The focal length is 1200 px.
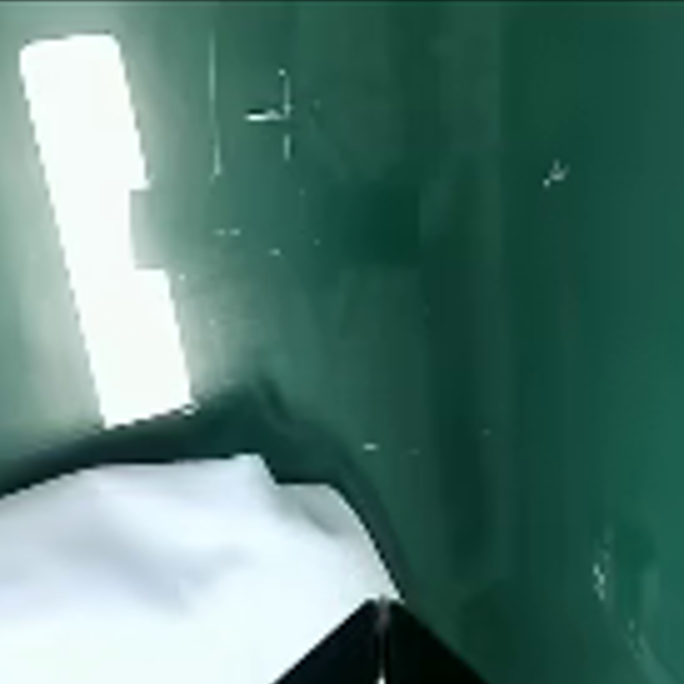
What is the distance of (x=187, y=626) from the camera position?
0.998ft

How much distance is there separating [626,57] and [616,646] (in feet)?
0.577

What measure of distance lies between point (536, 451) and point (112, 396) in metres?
0.122

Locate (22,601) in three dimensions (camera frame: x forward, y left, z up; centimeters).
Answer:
(29.2, 7.8, -6.3)

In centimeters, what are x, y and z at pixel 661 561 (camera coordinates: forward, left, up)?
(35.8, -9.7, -6.7)

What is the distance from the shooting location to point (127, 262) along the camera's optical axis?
326 millimetres

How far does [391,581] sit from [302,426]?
5.2 centimetres

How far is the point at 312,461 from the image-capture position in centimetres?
34.5

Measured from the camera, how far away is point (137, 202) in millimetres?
322

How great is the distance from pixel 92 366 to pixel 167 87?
0.255 ft

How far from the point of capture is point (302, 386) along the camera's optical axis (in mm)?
339

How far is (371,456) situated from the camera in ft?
1.133

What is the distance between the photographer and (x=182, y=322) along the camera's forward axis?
1.087ft

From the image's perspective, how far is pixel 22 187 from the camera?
319mm

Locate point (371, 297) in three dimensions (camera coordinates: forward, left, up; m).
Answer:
(0.333, -0.008, 0.012)

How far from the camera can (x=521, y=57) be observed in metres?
0.319

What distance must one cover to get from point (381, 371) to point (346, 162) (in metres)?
0.059

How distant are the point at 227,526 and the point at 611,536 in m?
0.123
